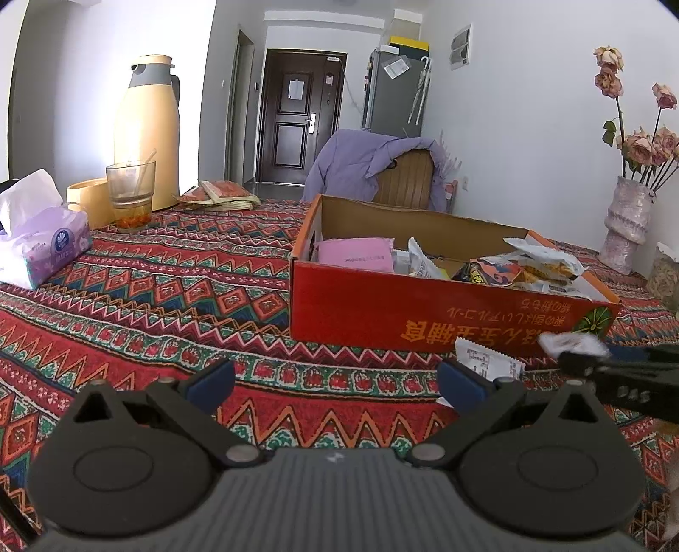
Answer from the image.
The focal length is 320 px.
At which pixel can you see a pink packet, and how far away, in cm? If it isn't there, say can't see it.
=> (355, 255), 25.4 cm
